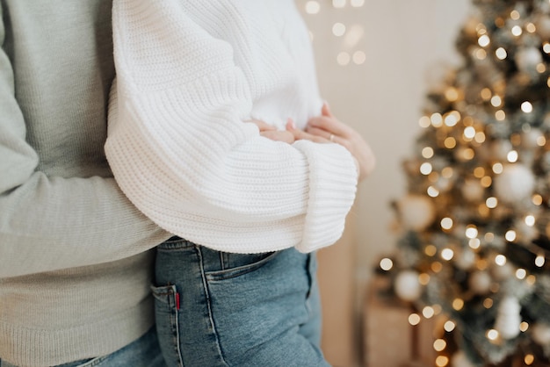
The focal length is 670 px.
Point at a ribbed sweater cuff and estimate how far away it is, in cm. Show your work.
Location: (327, 193)
Edges: (322, 247), (332, 144)
Span in pixels = sqrt((332 - 322)^2 + (247 - 144)^2) = 103 px
Physical span ≈ 13.0 cm
Distance = focal length * physical span / span in pixels = 670 * 13.0 / 103 = 84.6 cm
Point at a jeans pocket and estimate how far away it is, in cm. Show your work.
Location: (239, 264)
Edges: (205, 274), (278, 253)
Span in pixels = sqrt((278 - 205)^2 + (274 - 253)^2) = 76 px
Physical span ≈ 10.0 cm
Distance = focal length * physical span / span in pixels = 670 * 10.0 / 76 = 88.2 cm
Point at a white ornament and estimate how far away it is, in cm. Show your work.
Location: (514, 183)
Edges: (497, 195), (531, 170)
Span in pixels = sqrt((531 - 497)^2 + (195 - 170)^2) = 42 px
Physical span ≈ 9.1 cm
Distance = focal length * physical span / span in pixels = 670 * 9.1 / 42 = 145.2 cm
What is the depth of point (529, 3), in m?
1.50
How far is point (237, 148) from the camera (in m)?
0.78
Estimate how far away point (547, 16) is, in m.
1.45
